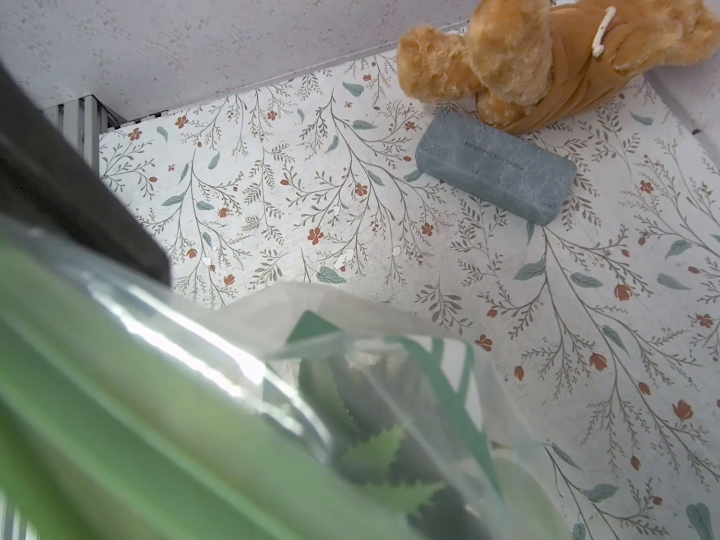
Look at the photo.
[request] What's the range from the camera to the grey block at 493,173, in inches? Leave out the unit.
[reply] 13.6
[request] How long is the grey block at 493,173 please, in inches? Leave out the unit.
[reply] 6.5
